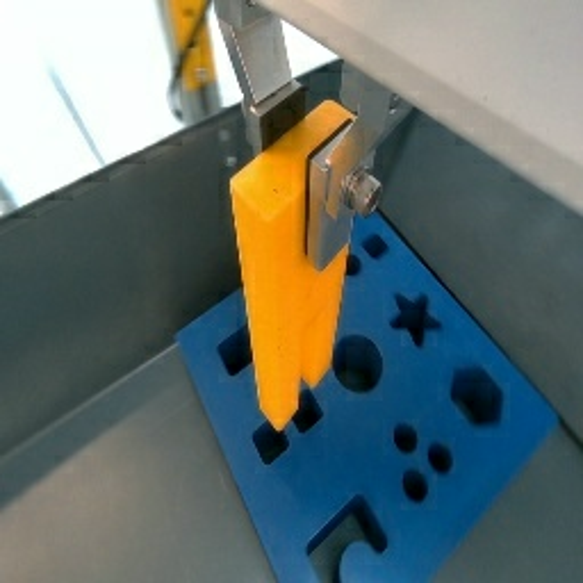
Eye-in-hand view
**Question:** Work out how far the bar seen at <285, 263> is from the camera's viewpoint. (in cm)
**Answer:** 14.7 centimetres

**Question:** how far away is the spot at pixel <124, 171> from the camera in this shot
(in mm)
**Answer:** 293 millimetres

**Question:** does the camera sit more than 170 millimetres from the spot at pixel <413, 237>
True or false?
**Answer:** true

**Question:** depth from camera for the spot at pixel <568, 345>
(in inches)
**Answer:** 12.5 inches

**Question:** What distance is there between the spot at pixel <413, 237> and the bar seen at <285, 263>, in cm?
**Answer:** 31.5 centimetres

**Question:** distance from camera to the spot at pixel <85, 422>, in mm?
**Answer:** 338 millimetres

